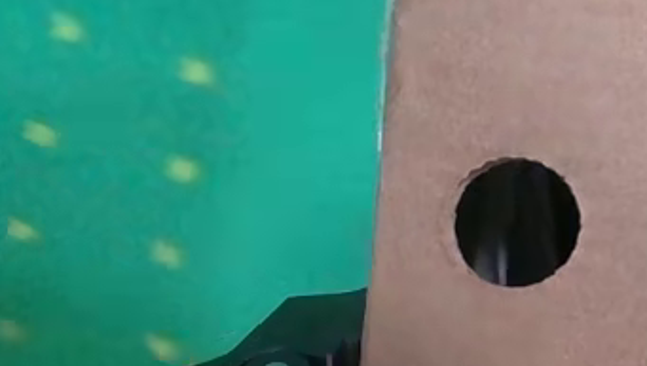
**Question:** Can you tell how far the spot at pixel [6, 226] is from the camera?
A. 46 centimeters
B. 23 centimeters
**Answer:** A

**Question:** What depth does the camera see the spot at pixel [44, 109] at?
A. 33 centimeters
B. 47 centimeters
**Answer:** B

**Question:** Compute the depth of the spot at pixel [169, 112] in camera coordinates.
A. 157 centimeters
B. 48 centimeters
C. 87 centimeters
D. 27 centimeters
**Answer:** B

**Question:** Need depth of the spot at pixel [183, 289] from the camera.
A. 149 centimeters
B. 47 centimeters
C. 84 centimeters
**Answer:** B

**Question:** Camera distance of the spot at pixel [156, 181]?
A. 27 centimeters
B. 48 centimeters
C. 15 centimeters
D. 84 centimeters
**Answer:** B

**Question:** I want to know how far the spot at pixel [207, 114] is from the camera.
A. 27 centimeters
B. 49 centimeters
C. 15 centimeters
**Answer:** B

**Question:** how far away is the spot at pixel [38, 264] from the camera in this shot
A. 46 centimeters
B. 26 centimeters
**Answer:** A

